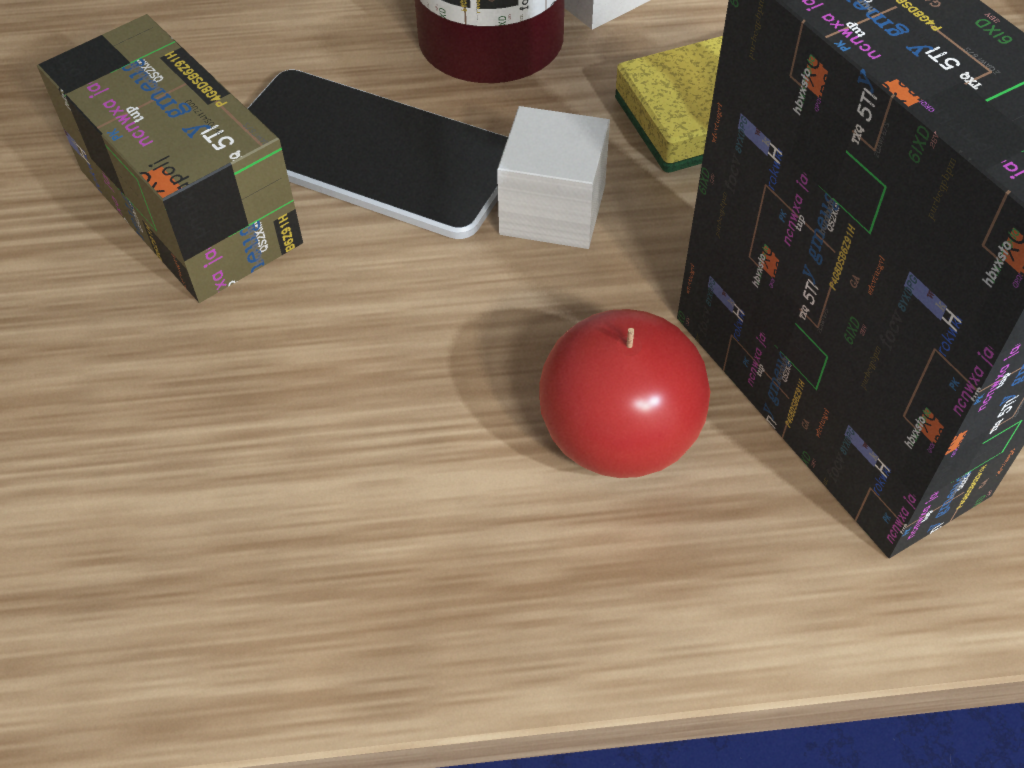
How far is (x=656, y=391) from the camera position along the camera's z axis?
0.471 meters

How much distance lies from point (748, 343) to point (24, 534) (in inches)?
12.95

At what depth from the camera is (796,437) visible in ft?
1.702

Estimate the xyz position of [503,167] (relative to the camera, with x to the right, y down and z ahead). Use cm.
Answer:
(-0.4, -10.6, 56.9)

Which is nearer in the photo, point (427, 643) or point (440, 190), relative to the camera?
point (427, 643)

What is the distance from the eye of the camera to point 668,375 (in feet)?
1.556

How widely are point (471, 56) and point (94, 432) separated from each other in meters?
0.297

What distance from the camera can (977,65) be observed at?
37.8 cm

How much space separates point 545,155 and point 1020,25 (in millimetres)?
334

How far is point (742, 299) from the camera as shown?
0.508 metres

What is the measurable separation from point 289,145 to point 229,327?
0.400 feet

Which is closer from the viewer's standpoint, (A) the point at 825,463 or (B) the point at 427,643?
(B) the point at 427,643

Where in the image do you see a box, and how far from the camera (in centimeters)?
(175, 155), 54.0 centimeters

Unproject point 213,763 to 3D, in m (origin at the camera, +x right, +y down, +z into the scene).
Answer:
(-0.115, 0.146, 0.448)

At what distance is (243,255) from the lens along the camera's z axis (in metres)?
0.581

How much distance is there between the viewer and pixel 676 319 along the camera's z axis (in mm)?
573

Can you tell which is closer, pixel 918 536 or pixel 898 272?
pixel 898 272

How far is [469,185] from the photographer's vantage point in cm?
61.7
